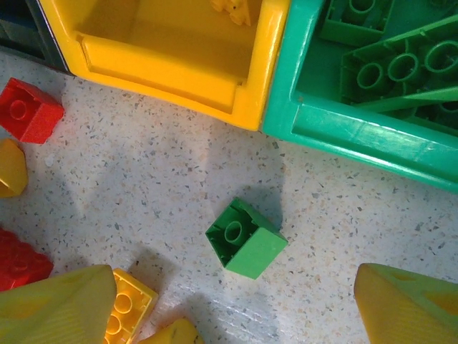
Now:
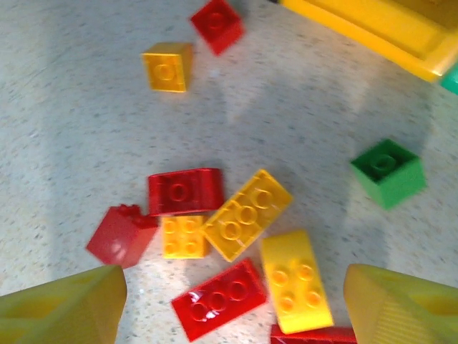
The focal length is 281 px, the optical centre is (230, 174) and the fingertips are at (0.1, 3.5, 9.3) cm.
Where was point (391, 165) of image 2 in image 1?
[242, 235]
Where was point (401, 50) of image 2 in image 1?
[210, 106]
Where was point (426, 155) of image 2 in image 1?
[286, 198]
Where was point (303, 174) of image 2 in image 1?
[169, 252]
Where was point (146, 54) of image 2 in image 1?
out of view
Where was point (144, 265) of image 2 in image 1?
out of view
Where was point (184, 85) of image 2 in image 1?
[15, 187]
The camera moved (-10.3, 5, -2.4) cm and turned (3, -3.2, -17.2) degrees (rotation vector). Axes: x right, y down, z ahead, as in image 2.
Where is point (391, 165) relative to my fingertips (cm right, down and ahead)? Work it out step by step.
In image 1: (242, 235)
Lens distortion: small
Corrected for the turn = (242, 235) rotated by (-3, 3.2, 17.2) degrees = (237, 254)
Shift in x = 237 - 391 = -154 px
Pixels from centre = 237 - 230 = 7 px
Depth = (focal length * move right - pixels from centre * move ahead) / shift = (281 * (-10.3) - 7 * (-2.4)) / (-154) = (-2894.3 - (-16.8)) / (-154) = -2877.5 / (-154) = 18.7 cm
Right of the camera = (x - centre x) * depth / focal length = (391 - 230) * 18.7 / 281 = 10.7 cm
Down from the camera = (y - centre y) * depth / focal length = (165 - 174) * 18.7 / 281 = -0.6 cm
From the fingertips = (right, down, depth) - fingertips = (10.7, -0.6, 18.7) - (0.1, 3.5, 9.3) = (10.6, -4.1, 9.4) cm
Between the fingers? no
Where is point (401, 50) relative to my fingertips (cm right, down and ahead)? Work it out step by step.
In image 1: (210, 106)
Lens distortion: small
Corrected for the turn = (210, 106) rotated by (-3, 3.2, 17.2) degrees = (244, 121)
Shift in x = 244 - 401 = -157 px
Pixels from centre = 244 - 230 = 14 px
Depth = (focal length * move right - pixels from centre * move ahead) / shift = (281 * (-10.3) - 14 * (-2.4)) / (-157) = (-2894.3 - (-33.6)) / (-157) = -2860.7 / (-157) = 18.2 cm
Right of the camera: about 11.3 cm
Down from the camera: about -8.2 cm
From the fingertips = (right, down, depth) - fingertips = (11.3, -8.2, 18.2) - (0.1, 3.5, 9.3) = (11.2, -11.7, 8.9) cm
Between the fingers? no
